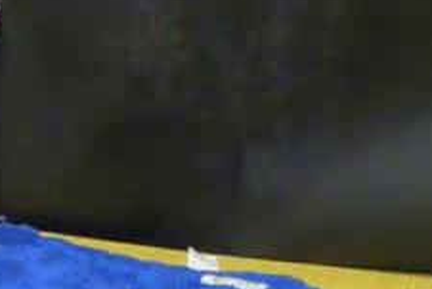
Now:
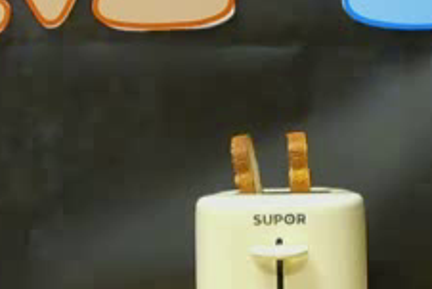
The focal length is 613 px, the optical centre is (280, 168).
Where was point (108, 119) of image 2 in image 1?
[361, 20]
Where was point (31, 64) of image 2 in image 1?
out of view
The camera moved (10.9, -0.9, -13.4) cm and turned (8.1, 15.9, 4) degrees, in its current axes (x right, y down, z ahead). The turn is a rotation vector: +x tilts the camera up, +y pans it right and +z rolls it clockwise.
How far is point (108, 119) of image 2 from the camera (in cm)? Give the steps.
Match in image 1: (361, 20)
Lens distortion: too large to triangulate
Estimated depth: about 66.9 cm
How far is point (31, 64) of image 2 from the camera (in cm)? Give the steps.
Match in image 1: out of view, so can't triangulate
Estimated depth: about 65.5 cm
